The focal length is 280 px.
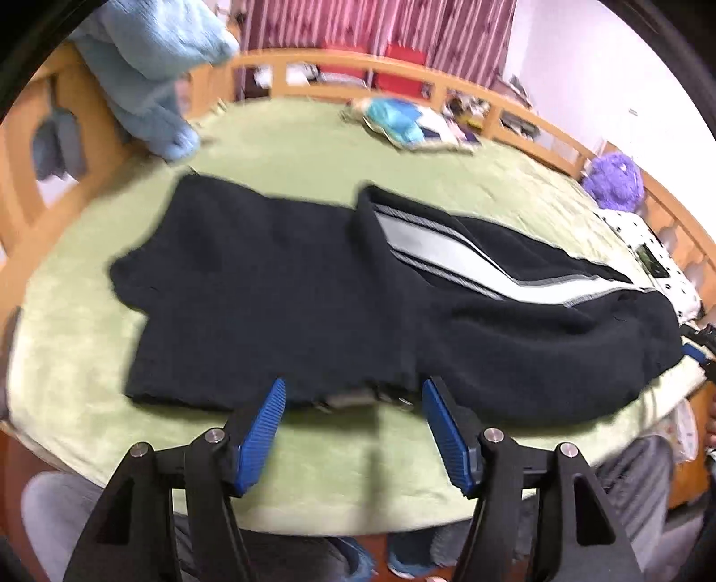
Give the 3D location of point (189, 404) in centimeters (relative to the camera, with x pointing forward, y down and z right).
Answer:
(16.2, 6.5, -11.5)

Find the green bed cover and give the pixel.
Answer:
(313, 148)

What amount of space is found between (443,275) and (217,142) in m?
0.652

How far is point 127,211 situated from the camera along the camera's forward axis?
12.48 inches

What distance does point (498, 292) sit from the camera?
0.283 m

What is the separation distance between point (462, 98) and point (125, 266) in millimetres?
2251

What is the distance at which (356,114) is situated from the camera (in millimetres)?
713

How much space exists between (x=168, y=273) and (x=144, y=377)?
11.1 centimetres

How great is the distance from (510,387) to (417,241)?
164 mm

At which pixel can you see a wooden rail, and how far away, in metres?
(448,85), 0.809 metres

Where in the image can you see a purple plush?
(615, 179)

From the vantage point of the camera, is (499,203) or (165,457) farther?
(499,203)

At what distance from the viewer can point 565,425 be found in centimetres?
19.3

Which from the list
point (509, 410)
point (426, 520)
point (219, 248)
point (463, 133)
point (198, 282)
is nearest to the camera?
point (426, 520)

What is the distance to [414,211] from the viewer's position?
26.9 centimetres

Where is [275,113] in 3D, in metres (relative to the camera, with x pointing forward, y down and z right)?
(0.760, -0.697, -0.274)

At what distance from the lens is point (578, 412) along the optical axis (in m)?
0.191

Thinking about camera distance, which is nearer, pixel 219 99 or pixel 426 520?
pixel 426 520

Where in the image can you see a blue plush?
(148, 76)

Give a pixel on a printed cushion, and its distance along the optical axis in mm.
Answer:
(412, 126), 596 mm

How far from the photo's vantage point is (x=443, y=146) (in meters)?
0.661

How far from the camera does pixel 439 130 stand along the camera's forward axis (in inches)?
24.85
